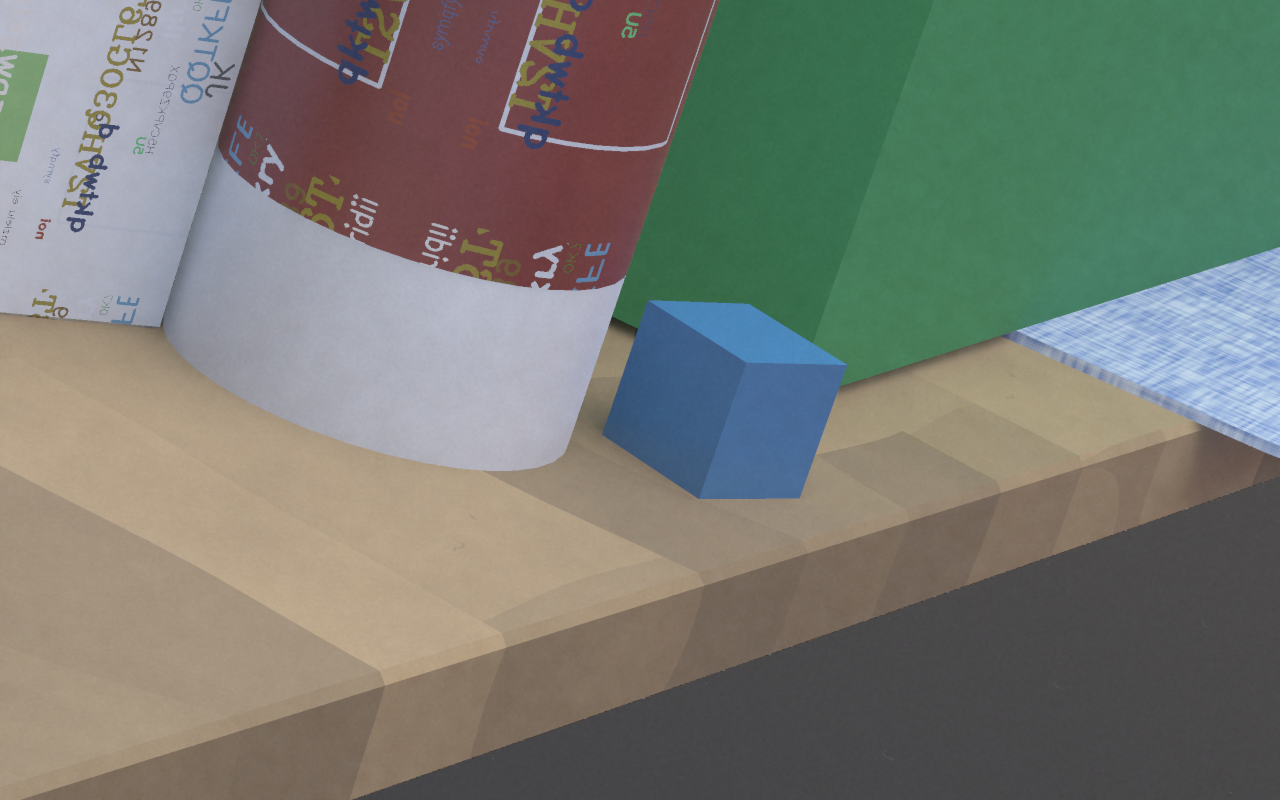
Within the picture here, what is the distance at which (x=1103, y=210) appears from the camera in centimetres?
121.1

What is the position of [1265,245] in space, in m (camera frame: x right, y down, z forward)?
(0.176, -0.044, 1.355)

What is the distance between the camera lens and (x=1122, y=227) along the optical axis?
1.23m

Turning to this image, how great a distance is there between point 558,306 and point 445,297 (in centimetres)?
2.6

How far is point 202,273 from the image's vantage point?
0.97 m

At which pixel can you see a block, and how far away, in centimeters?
[723,400], 98.9 centimeters

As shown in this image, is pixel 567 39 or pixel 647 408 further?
pixel 647 408

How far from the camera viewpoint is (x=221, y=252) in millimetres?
963

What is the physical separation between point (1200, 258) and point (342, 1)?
0.42 metres

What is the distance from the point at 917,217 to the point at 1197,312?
7.66 inches

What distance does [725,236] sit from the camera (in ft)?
3.52

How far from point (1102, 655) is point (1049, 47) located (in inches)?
105.86

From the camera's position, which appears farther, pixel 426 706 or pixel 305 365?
pixel 305 365

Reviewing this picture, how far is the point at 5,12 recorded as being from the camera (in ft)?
3.05

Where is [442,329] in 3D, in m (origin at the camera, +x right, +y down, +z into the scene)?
(-0.039, -0.014, 0.949)

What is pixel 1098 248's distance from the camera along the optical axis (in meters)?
1.22

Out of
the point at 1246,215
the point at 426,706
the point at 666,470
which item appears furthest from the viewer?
the point at 1246,215

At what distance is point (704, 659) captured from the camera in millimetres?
966
